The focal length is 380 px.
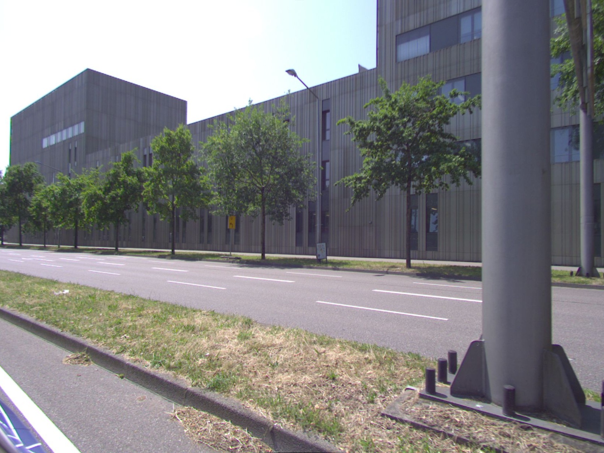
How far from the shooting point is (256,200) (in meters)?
24.3

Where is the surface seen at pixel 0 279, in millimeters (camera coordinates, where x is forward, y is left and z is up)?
(10630, 8500, -1448)

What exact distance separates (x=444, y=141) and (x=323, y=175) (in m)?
14.0

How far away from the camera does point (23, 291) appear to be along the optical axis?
8.35 metres

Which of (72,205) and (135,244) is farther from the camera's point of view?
(135,244)

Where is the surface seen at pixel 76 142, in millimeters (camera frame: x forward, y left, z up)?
(60376, 36126, 13095)

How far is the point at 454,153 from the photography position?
17151 millimetres

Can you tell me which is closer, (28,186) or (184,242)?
(184,242)

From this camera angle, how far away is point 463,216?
75.7 feet

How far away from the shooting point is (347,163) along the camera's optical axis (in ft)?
93.3

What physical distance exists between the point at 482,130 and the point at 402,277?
1360cm

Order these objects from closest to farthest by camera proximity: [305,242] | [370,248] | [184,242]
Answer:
[370,248] < [305,242] < [184,242]

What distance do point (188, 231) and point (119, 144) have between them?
3129 cm

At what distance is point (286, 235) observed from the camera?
105ft

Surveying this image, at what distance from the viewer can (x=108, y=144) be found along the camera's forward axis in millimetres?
60897

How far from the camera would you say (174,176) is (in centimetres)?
2931

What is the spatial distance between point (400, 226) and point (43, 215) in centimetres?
4706

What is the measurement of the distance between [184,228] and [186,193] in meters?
13.9

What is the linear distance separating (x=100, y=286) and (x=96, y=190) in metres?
29.7

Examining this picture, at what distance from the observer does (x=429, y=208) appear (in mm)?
24721

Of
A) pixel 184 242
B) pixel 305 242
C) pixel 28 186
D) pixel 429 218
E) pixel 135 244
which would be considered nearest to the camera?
pixel 429 218

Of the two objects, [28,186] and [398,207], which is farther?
[28,186]

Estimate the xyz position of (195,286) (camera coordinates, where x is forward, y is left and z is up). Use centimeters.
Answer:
(1111, 313, -171)
